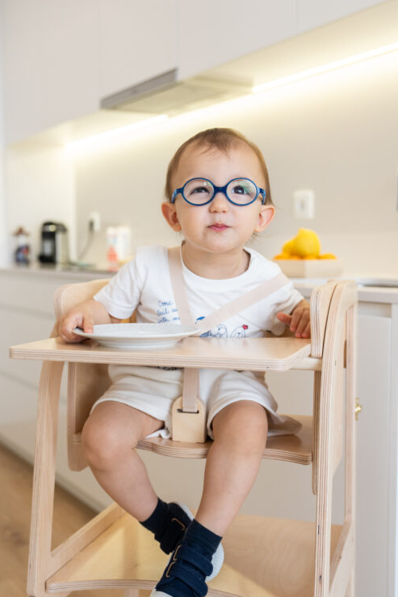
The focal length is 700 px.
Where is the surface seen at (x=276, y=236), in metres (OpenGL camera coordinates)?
(0.26, 0.21, -2.31)

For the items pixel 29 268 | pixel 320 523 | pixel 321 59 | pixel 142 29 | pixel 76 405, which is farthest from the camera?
pixel 29 268

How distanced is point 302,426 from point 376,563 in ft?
1.22

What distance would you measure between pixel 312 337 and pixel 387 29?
1.05 meters

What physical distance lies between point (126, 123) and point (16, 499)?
5.16 ft

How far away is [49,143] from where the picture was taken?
11.5 feet

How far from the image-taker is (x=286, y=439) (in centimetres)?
105

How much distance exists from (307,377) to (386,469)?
26cm

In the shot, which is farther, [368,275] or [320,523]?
[368,275]

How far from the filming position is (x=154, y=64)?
2.27 m

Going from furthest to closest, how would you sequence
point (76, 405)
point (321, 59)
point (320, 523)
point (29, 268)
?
point (29, 268), point (321, 59), point (76, 405), point (320, 523)

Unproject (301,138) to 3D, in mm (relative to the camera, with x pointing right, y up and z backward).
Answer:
(323, 507, -2204)

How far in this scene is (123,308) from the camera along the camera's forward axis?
1.17 meters

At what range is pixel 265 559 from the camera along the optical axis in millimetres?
1065

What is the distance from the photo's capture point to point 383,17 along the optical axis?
1.55m

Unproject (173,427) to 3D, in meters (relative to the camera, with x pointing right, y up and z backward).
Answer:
(-0.04, -0.19, -1.03)

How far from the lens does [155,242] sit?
9.62 feet

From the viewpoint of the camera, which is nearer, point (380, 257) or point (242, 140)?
point (242, 140)

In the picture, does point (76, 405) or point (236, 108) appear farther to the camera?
point (236, 108)

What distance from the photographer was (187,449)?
0.98 metres

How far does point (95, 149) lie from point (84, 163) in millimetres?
150

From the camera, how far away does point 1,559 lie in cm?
205

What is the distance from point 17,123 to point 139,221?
0.90 metres
